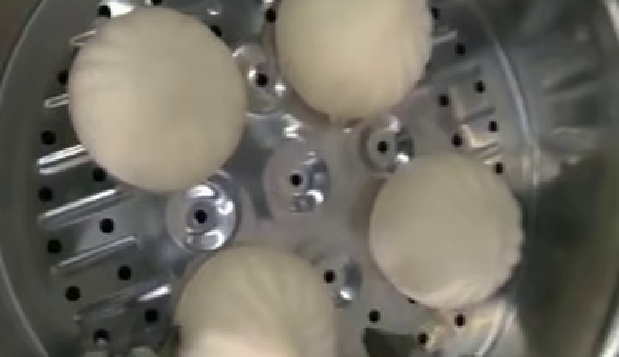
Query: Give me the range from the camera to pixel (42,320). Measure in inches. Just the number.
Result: 8
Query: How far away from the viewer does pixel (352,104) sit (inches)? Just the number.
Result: 9
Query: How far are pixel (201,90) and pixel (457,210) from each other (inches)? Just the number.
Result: 5
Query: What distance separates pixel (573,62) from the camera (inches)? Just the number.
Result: 10
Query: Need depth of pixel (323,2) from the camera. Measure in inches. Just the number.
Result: 9
